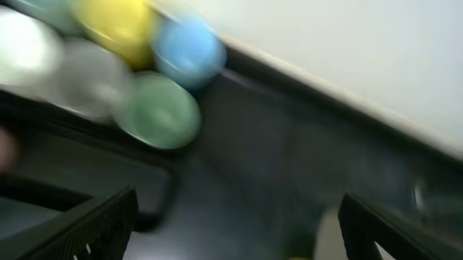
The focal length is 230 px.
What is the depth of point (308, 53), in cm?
32.5
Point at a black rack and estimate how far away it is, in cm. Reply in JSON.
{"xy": [79, 170], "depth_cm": 29.0}
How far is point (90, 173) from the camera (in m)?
0.293
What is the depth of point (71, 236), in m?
0.060
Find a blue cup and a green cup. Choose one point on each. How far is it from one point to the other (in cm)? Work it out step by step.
Blue cup: at (188, 50), depth ≈ 28.1 cm
Green cup: at (155, 108), depth ≈ 25.9 cm
Difference across the image ≈ 7.8 cm
Depth difference = 28.1 - 25.9 = 2.2 cm
Straight-line distance = √(difference across the image² + depth difference²) = √(7.8² + 2.2²) = 8.1 cm
